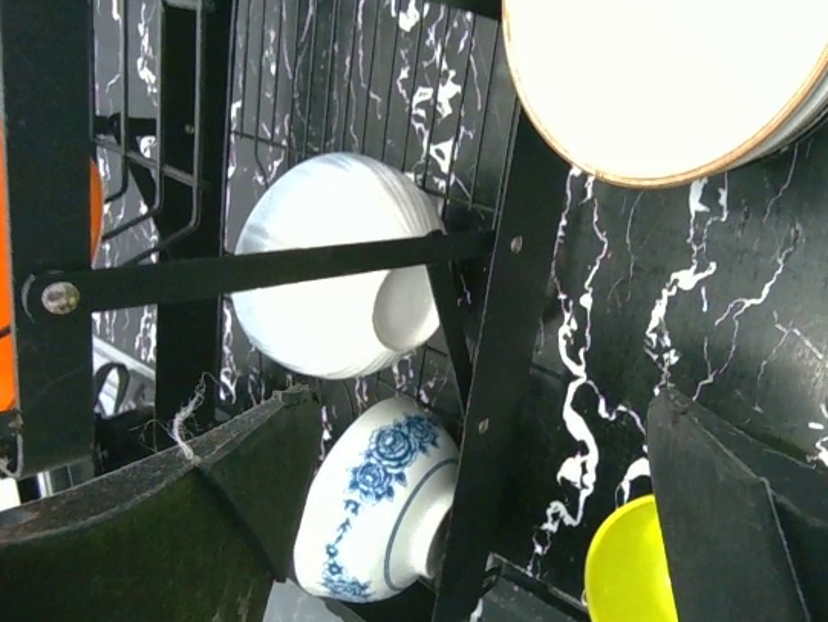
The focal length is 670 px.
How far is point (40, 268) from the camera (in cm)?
15.9
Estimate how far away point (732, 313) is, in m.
0.304
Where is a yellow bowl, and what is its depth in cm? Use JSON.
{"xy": [628, 575], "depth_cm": 31.8}
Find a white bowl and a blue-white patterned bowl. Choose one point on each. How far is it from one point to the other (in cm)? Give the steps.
White bowl: pixel (672, 80), depth ≈ 20.4 cm
Blue-white patterned bowl: pixel (380, 498), depth ≈ 32.8 cm
Offset in the image plane ≈ 19.9 cm
Depth offset = 32.8 - 20.4 = 12.4 cm
Straight-line distance = √(offset in the image plane² + depth offset²) = √(19.9² + 12.4²) = 23.4 cm
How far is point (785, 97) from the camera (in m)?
0.177
